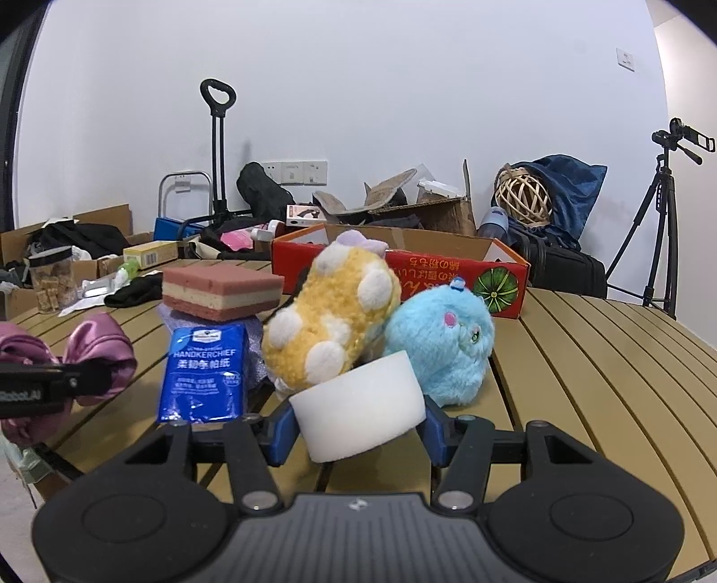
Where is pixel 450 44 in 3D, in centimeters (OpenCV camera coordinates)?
(31.7, -98.7, 83.7)

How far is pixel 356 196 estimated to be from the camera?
1111mm

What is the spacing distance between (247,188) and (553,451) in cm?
116.4

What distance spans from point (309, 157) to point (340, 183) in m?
0.15

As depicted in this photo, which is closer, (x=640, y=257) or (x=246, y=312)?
(x=246, y=312)

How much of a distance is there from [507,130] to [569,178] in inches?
11.25

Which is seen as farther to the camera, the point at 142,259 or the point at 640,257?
the point at 640,257

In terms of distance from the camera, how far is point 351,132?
102.8 centimetres

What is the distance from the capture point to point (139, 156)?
1153 millimetres

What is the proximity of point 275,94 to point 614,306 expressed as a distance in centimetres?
125.3

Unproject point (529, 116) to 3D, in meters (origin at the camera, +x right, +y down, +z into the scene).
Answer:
(0.592, -0.724, 0.888)

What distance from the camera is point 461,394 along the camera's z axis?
0.697ft

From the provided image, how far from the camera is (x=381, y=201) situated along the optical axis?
756 millimetres

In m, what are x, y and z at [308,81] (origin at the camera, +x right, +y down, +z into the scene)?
(-0.189, -0.882, 0.973)

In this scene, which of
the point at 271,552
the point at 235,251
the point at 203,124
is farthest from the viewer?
the point at 203,124

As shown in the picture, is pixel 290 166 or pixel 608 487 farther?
pixel 290 166

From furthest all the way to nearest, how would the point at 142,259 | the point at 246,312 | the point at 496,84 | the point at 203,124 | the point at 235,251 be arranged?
the point at 203,124 → the point at 496,84 → the point at 235,251 → the point at 142,259 → the point at 246,312

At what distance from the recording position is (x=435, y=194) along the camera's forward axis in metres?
0.75

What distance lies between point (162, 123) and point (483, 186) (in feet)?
4.47

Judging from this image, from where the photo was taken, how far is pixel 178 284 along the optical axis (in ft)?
0.80

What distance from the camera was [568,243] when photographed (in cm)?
81.6

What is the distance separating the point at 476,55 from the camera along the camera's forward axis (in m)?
0.84

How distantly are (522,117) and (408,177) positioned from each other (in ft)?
1.81
